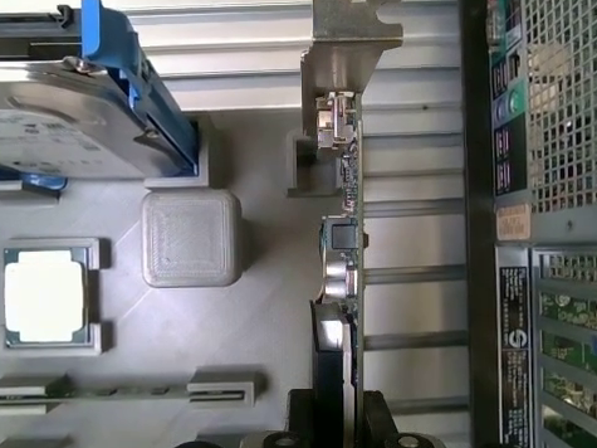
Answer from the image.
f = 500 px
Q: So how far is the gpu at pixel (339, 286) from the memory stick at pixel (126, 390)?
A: around 18 cm
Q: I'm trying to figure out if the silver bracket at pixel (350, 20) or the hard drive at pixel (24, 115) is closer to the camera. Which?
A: the silver bracket
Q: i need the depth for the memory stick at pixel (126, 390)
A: around 28 cm
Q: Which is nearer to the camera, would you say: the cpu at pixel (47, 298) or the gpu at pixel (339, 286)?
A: the gpu
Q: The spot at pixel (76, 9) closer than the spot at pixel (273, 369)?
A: yes
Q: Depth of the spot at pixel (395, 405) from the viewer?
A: around 29 cm
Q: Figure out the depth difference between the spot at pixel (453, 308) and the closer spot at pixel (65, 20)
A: around 15 cm
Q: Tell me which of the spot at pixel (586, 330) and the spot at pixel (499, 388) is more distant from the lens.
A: the spot at pixel (499, 388)
